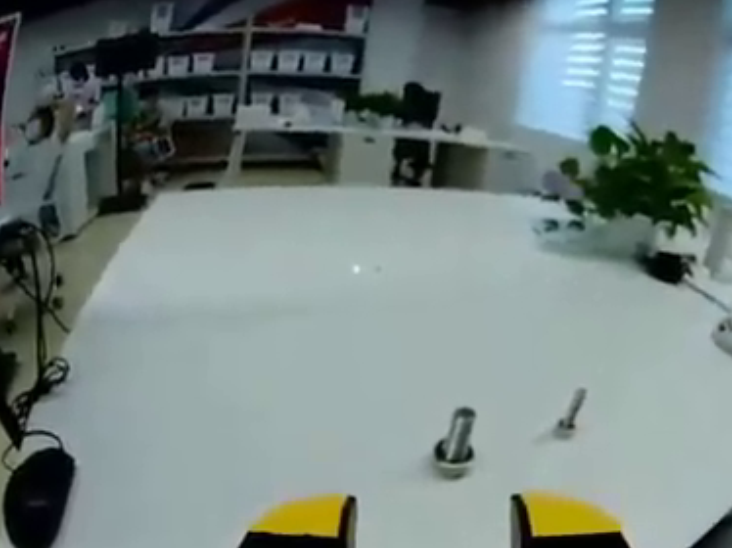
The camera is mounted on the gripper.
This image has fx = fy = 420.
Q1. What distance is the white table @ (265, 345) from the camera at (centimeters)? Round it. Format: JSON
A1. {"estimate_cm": 49}

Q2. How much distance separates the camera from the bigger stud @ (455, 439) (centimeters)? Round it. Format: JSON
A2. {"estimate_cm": 32}

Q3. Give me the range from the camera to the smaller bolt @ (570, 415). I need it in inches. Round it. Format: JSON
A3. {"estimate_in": 14}

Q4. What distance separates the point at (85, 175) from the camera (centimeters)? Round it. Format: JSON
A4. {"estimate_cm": 298}

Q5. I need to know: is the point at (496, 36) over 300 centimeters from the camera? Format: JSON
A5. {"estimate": true}

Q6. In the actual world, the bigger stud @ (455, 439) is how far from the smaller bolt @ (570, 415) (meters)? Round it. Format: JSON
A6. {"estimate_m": 0.14}

